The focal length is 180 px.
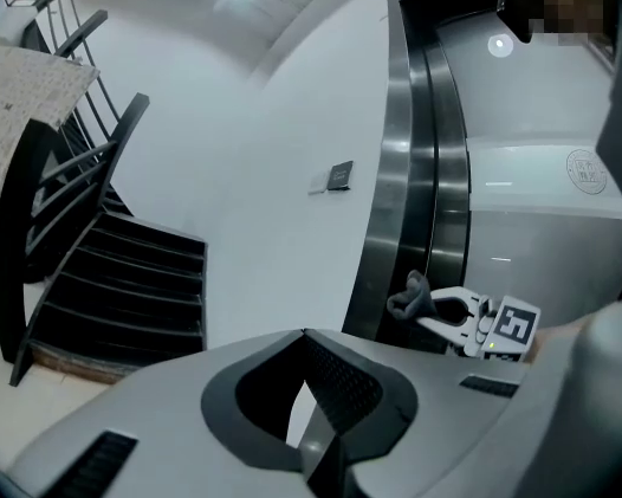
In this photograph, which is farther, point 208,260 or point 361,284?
point 208,260

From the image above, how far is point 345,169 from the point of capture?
0.51 metres

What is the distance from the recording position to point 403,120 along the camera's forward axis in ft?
1.12

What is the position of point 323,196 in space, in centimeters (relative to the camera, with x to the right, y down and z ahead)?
(4.2, -17.2, 57.1)

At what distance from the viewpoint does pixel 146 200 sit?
173.3 cm

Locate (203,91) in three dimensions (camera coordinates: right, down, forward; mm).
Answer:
(-1636, -2383, 1864)

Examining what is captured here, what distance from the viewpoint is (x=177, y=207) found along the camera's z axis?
1926 mm

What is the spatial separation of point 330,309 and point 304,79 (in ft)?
4.48

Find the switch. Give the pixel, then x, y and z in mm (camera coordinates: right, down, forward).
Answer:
(339, 175), at (92, -228, 525)

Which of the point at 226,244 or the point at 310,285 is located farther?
the point at 226,244

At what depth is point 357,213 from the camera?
0.46 meters

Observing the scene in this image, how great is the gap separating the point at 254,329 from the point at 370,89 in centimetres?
105.5

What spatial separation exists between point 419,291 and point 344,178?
38.2 cm

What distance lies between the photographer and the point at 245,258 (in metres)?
0.92

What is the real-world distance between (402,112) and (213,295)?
1493 mm

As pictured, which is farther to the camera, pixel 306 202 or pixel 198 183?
pixel 198 183

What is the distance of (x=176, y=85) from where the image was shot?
5.262 ft

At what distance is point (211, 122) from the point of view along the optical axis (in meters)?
2.01
